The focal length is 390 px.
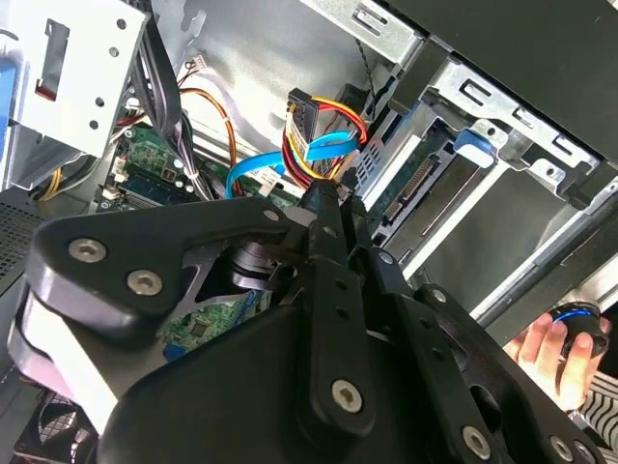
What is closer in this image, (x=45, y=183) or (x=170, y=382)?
(x=170, y=382)

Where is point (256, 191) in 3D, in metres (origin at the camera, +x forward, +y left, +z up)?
(0.286, 0.038, 0.029)

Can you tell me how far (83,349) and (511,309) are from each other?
0.190 metres

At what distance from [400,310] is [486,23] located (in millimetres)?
97

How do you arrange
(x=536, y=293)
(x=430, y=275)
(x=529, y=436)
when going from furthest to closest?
(x=430, y=275)
(x=536, y=293)
(x=529, y=436)

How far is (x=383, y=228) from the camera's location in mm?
189

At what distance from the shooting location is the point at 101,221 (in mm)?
79

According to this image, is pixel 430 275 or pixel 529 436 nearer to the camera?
pixel 529 436

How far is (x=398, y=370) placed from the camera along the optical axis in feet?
0.278

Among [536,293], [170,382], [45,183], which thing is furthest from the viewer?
[45,183]

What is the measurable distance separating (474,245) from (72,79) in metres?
0.237

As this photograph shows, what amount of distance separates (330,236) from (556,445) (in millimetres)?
74

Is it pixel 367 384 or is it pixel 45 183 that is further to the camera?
pixel 45 183

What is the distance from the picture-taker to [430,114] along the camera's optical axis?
0.172 m

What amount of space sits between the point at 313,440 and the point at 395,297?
5.0 cm

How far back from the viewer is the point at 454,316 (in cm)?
11.2

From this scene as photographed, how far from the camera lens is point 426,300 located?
0.380 feet

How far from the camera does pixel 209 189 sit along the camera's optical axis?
0.263 metres

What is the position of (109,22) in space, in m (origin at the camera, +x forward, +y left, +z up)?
(0.131, 0.068, 0.072)

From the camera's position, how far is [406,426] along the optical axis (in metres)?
0.072

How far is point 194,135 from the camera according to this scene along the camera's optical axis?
0.313m

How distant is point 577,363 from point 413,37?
39.2 cm

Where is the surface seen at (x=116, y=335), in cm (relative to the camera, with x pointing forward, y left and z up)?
(6.7, 3.3, -1.9)
